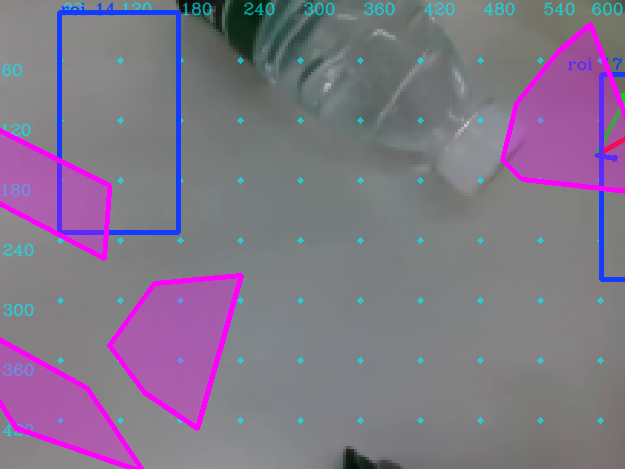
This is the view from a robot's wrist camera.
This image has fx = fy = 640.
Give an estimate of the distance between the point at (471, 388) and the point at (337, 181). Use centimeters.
9.0 cm

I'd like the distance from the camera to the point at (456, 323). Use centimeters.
22.9 cm

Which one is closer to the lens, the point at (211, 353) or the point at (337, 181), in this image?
The point at (211, 353)

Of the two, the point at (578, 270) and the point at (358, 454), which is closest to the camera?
The point at (358, 454)

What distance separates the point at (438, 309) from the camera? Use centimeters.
23.1 cm

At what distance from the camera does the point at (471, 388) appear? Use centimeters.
22.0 cm

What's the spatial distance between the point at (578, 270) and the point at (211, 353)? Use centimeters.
14.0 cm

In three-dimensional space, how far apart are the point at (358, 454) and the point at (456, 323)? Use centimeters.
5.8 cm

